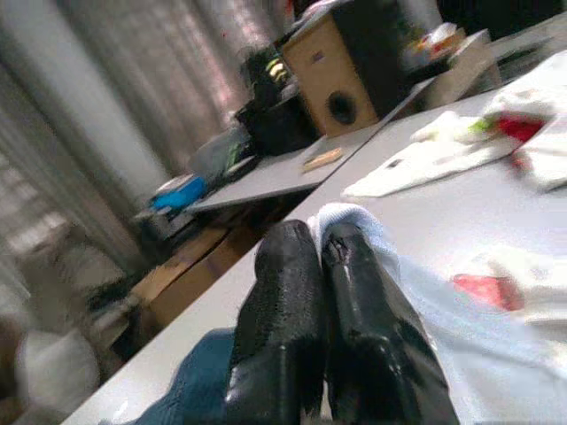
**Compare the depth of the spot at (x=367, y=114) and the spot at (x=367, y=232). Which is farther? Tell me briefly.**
That would be the spot at (x=367, y=114).

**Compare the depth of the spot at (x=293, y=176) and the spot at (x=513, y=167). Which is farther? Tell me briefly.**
That would be the spot at (x=293, y=176).

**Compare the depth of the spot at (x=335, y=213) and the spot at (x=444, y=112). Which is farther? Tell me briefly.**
That would be the spot at (x=444, y=112).

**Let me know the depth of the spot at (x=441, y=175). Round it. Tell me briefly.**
Its depth is about 57 cm.

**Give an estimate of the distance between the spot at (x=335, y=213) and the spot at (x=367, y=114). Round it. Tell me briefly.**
~103 cm

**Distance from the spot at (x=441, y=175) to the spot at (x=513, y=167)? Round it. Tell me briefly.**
Straight line: 10 cm.

